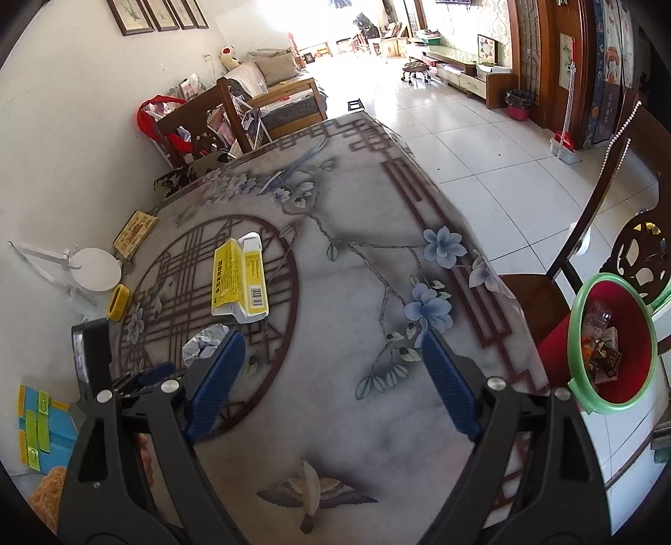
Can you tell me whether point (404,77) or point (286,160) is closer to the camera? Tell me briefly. Looks like point (286,160).
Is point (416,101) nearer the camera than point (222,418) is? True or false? False
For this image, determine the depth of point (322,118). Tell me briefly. Around 1.920 m.
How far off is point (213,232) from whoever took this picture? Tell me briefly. 0.474 m from the camera.
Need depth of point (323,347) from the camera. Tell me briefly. Roughly 0.283 m from the viewpoint.
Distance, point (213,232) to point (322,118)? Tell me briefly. Looks like 1.852 m.
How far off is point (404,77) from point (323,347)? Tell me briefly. Close to 3.429 m.
